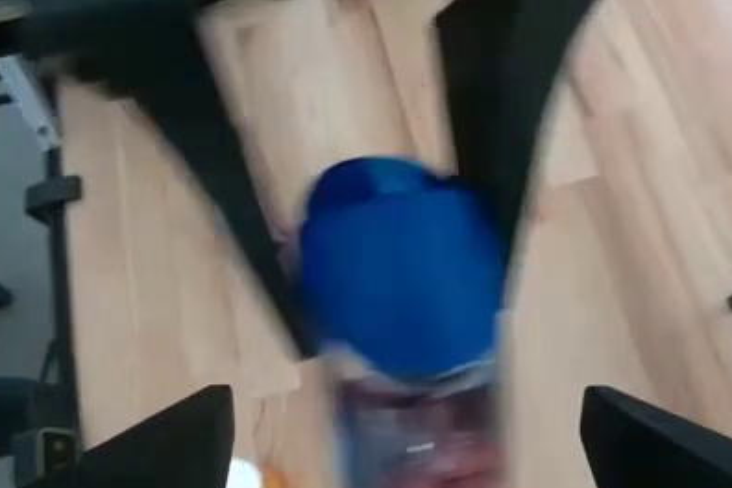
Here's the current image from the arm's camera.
Q1. From the wrist cam's point of view, where is the bottle located at <400, 339> relative to the gripper's aim, horizontally and vertically?
A1. left 0.3 cm, up 1.2 cm

